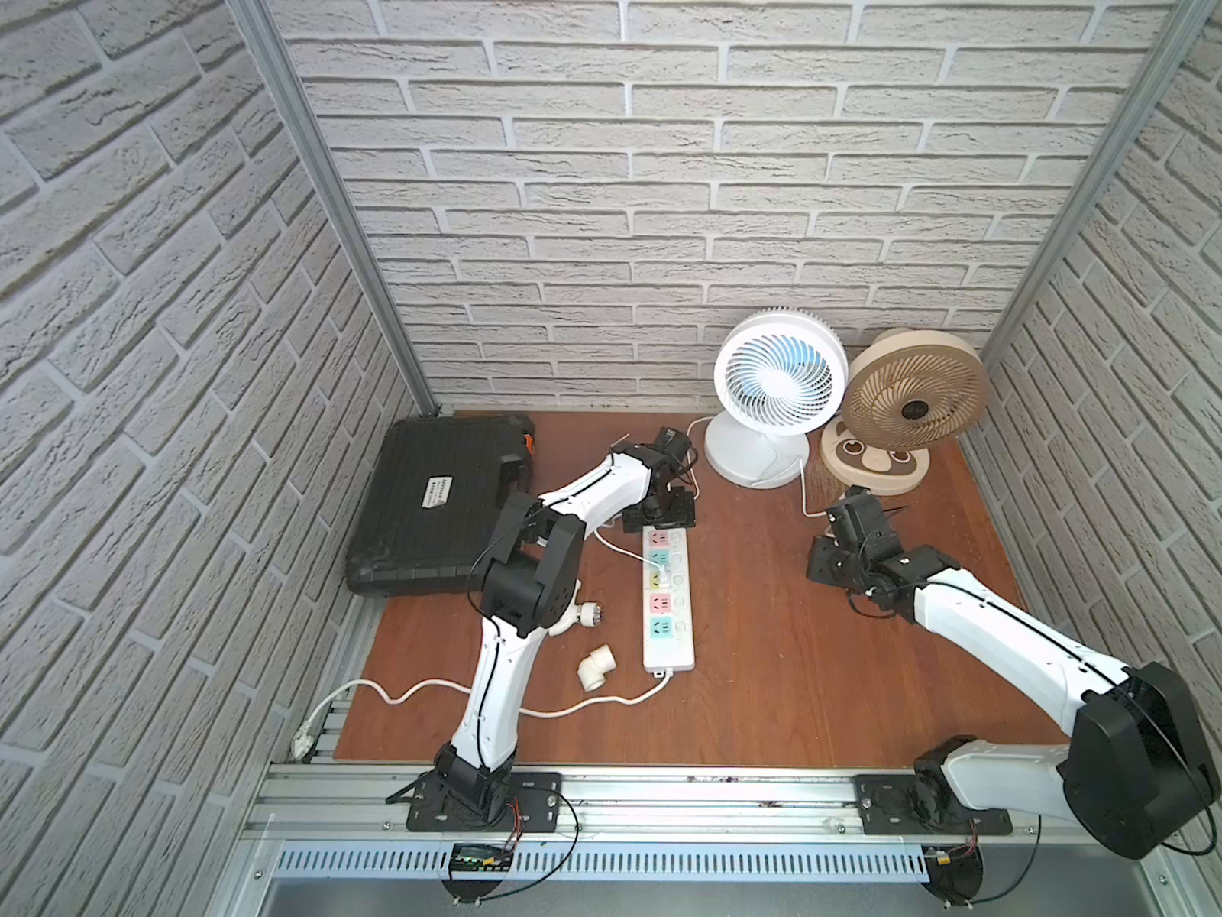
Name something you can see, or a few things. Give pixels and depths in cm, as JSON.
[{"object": "black plastic tool case", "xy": [444, 497], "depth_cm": 98.6}, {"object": "beige bear desk fan", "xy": [908, 395], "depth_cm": 92.3}]
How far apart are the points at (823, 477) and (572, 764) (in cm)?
68.5
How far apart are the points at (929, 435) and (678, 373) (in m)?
0.508
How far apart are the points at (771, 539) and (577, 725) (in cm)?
46.0
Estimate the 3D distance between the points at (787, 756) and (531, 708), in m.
0.383
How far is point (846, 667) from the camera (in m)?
0.878
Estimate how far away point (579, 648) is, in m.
0.895
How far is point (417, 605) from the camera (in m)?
0.938
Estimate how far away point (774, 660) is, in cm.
88.8
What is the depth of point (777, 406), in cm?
94.9
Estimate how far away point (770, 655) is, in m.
0.891
